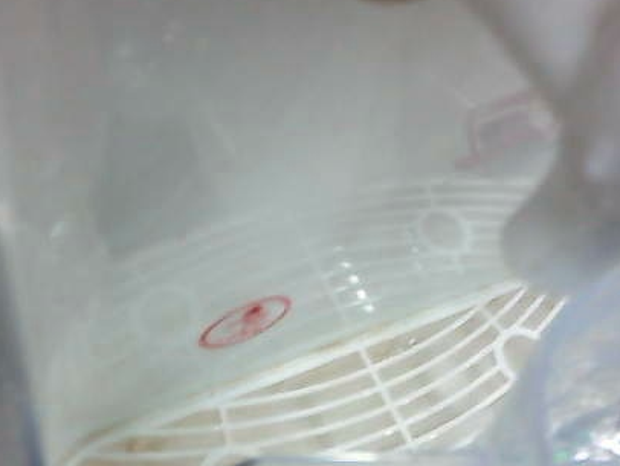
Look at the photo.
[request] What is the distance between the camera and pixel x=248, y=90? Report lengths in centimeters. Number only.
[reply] 9.6
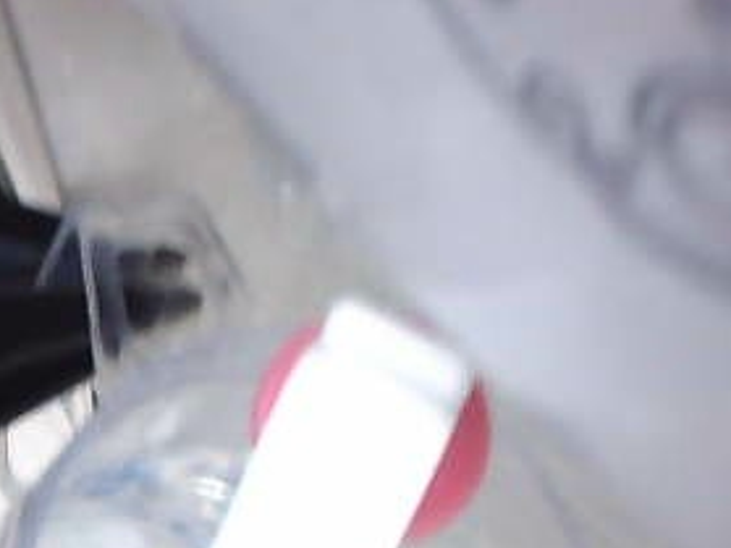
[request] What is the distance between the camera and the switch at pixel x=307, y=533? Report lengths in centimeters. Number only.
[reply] 9.6
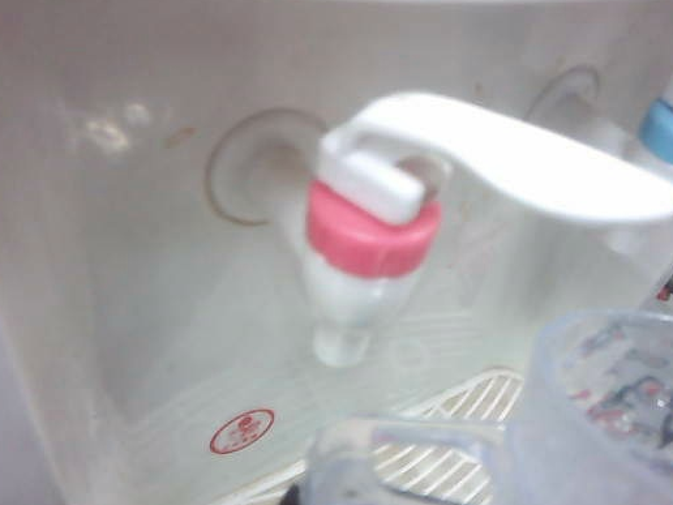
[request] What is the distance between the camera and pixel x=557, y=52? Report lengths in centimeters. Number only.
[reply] 17.6
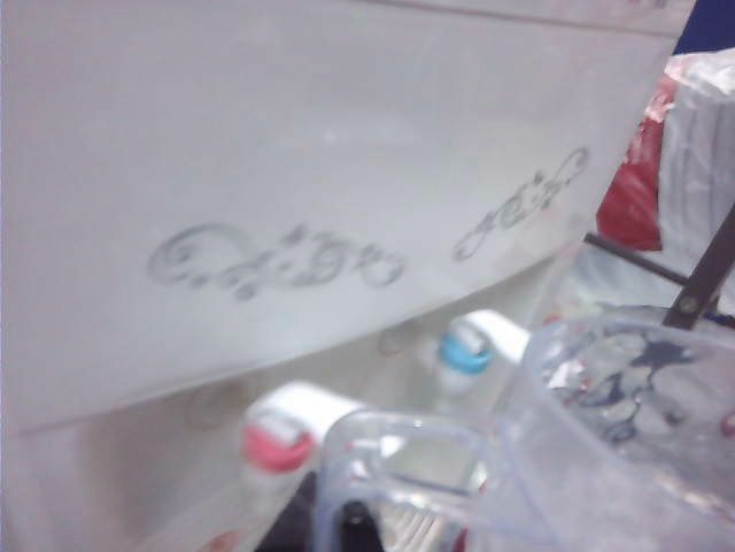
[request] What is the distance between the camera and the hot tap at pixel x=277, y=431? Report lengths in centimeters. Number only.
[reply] 18.1
